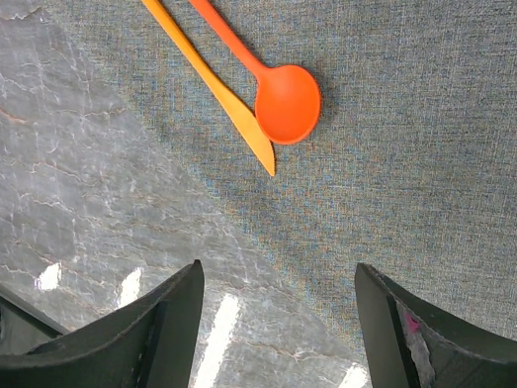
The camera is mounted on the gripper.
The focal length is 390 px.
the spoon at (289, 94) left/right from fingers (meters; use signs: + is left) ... -0.006
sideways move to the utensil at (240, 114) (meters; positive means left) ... 0.023
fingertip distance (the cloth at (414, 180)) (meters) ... 0.107
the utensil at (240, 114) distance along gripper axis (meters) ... 0.121
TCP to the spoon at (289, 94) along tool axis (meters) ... 0.109
